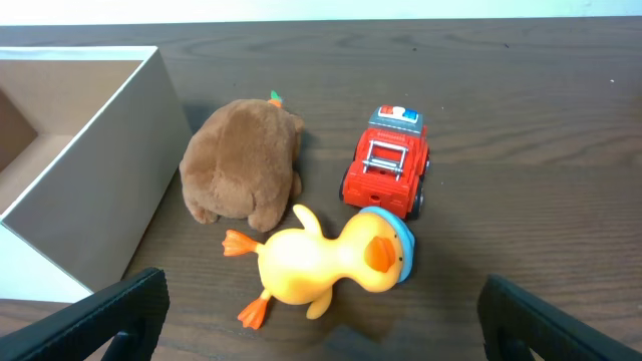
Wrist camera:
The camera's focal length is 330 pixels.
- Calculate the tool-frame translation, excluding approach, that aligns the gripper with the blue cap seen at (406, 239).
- right 5.7 centimeters, down 5.2 centimeters
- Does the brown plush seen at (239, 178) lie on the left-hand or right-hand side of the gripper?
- left
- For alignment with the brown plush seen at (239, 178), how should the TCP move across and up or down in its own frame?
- left 5.7 centimeters, down 2.4 centimeters
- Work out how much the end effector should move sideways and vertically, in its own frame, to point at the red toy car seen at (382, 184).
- right 4.5 centimeters, down 2.8 centimeters
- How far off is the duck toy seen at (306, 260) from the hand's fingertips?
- around 10.9 centimeters
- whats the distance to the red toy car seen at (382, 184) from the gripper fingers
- around 14.8 centimeters
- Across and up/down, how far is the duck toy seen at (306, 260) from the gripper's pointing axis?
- left 0.8 centimeters, down 5.9 centimeters
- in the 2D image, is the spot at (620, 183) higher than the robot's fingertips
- yes
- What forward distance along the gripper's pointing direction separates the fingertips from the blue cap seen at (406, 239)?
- around 10.4 centimeters
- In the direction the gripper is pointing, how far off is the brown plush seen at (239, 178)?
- around 13.8 centimeters
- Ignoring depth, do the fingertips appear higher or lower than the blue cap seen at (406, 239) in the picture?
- lower
